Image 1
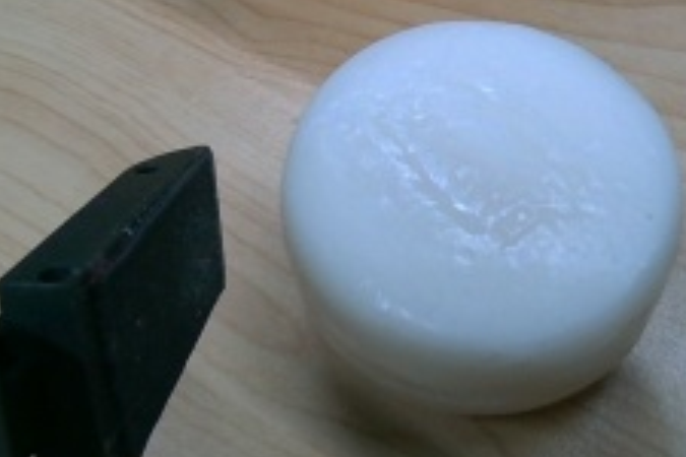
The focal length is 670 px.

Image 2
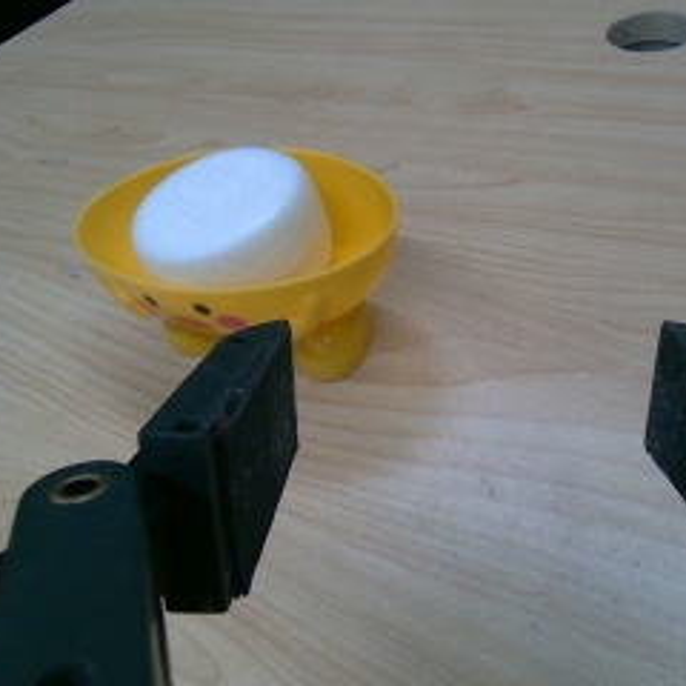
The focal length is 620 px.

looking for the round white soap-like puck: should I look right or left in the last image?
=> left
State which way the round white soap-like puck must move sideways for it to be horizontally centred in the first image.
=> left
